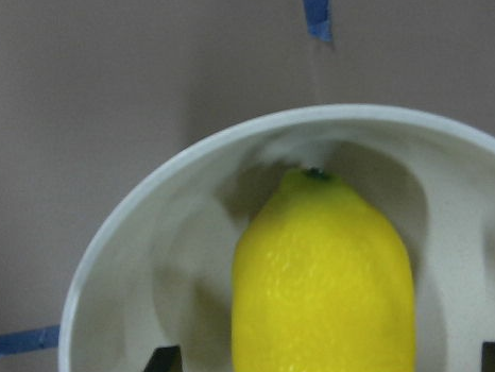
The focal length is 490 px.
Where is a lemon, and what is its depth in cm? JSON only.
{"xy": [324, 313], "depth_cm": 14.3}
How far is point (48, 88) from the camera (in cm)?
18.4
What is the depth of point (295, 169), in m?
0.183
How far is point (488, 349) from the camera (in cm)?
14.1
